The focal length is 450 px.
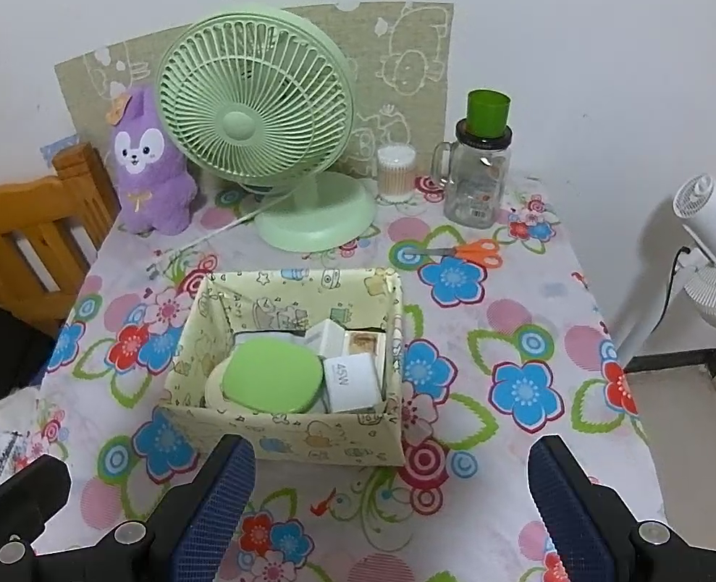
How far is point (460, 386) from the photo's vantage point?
17.13 inches

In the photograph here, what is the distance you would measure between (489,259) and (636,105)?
0.391 metres

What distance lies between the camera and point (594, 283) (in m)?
0.889

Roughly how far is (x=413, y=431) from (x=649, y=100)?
0.644 metres

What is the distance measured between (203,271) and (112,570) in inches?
21.60

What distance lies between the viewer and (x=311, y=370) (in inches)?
15.41

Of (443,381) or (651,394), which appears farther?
(651,394)

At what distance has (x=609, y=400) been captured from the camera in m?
0.407

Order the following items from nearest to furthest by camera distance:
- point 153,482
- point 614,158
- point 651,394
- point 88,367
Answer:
1. point 153,482
2. point 88,367
3. point 614,158
4. point 651,394

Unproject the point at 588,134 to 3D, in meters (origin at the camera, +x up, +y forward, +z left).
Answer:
(0.267, 0.633, -0.373)

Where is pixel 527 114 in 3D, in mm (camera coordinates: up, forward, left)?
(279, 620, -257)

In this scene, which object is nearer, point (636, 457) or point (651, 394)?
point (636, 457)

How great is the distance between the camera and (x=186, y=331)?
1.256 ft

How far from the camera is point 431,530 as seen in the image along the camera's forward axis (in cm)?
34.0

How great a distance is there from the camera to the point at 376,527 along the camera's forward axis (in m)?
0.345

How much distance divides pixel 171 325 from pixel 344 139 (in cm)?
30.1

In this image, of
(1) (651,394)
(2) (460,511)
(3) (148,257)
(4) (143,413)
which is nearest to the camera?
(2) (460,511)

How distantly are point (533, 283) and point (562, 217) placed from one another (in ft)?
1.041

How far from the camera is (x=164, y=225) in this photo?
0.627 meters

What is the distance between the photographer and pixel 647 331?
777 mm

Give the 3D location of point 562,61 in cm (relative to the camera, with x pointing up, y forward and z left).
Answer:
(34.8, 54.7, -29.4)

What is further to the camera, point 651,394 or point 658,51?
point 651,394

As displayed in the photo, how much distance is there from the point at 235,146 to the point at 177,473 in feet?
1.090
